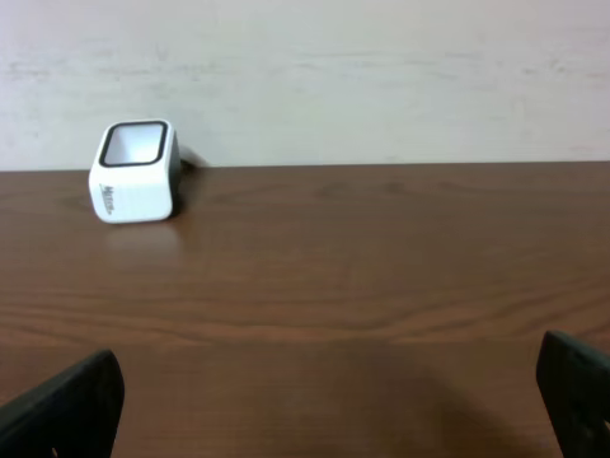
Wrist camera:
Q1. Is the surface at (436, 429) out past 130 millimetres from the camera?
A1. yes

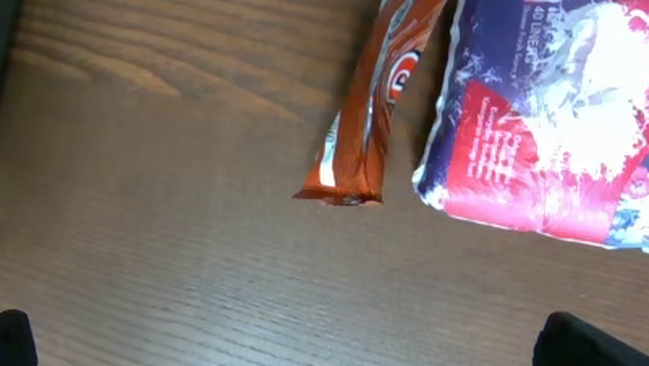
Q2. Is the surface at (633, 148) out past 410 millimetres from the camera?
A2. no

